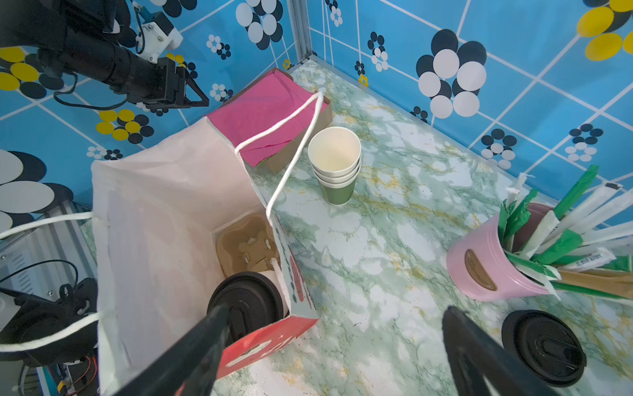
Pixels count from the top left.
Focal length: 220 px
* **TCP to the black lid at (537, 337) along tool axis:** 13.8 cm
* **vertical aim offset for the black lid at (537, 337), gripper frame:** down 22.8 cm
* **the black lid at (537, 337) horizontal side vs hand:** right
